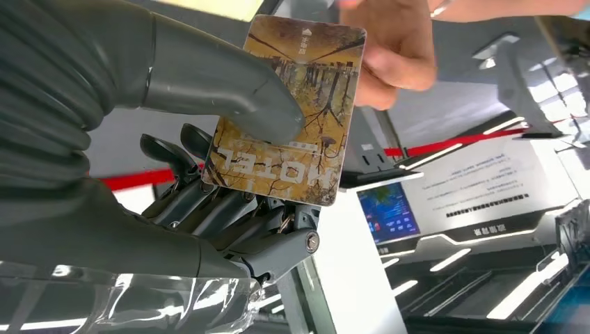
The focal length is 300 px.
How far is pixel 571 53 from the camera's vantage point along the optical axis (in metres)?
1.362

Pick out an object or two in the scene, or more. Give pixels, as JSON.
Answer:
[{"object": "brown-and-gold printed hotel key card", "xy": [323, 104]}]

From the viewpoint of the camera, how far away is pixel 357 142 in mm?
1306

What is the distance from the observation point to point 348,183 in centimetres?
114.8
